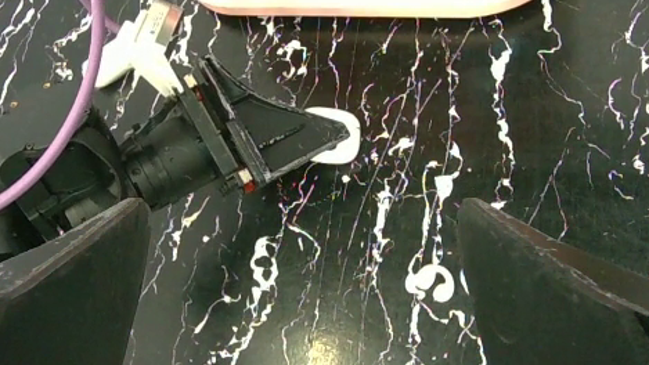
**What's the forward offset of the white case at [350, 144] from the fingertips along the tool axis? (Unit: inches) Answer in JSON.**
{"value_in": 8.3}

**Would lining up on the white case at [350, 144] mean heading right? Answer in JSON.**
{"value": true}

